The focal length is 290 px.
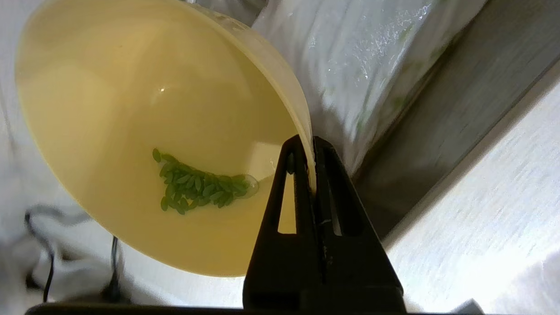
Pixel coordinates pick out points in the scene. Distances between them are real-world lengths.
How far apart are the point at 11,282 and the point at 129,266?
0.17 metres

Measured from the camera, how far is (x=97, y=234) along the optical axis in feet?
1.34

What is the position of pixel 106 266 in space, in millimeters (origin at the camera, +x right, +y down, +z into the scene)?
(-269, 169, 449)

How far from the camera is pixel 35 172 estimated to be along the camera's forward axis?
1.272 ft

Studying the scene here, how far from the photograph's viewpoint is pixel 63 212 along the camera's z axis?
41.0cm

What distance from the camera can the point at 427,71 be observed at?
34.3cm

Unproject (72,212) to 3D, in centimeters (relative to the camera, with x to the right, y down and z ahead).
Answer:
(-28.9, 7.7, 40.3)

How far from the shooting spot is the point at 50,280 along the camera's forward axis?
461 millimetres

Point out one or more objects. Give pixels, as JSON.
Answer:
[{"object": "yellow bowl", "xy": [125, 108]}]

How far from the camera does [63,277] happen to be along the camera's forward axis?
0.46 m

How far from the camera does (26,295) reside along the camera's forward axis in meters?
0.44

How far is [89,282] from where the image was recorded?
0.47 meters
